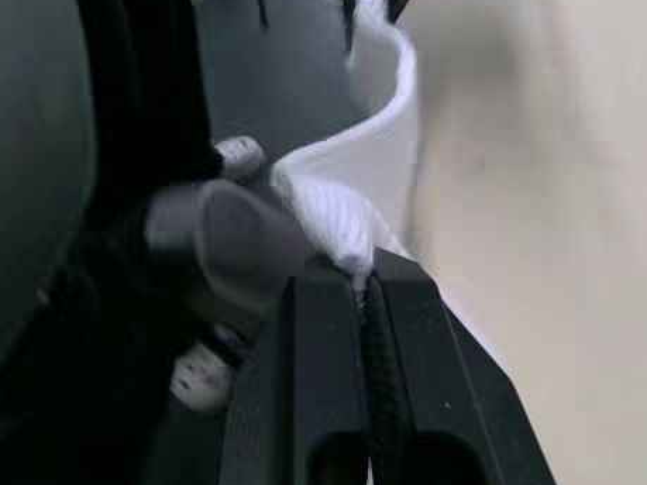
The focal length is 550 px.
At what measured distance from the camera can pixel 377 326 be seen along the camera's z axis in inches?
2.86

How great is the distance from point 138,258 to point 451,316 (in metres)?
0.330

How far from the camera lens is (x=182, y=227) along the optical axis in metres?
0.381

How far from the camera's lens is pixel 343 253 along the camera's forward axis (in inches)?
3.30

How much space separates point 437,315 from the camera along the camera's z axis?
7.2 centimetres

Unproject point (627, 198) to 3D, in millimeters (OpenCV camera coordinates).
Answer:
(113, -17, 208)

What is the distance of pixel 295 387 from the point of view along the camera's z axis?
6.3cm

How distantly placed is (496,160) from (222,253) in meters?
0.214

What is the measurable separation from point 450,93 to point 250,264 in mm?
197

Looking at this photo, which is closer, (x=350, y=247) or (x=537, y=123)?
(x=350, y=247)

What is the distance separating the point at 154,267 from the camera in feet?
1.228

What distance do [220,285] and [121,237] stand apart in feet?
0.255

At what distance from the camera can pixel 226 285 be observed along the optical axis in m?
0.385

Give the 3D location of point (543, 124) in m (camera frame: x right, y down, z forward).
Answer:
(0.095, -0.051, 0.239)

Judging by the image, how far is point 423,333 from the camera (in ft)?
0.227

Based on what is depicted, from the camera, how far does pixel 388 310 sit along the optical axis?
0.072 meters

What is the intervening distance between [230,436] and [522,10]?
0.964ft

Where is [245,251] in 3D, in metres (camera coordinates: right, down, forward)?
(-0.056, 0.006, 0.395)

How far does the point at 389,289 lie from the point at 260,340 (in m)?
0.018
